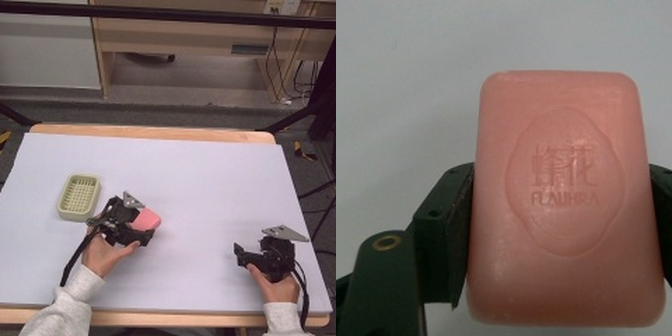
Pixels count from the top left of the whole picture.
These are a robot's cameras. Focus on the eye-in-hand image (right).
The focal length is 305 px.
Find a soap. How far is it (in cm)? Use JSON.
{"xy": [565, 203], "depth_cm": 8.1}
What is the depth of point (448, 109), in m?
0.167
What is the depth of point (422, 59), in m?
0.179
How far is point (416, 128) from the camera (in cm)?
16.2
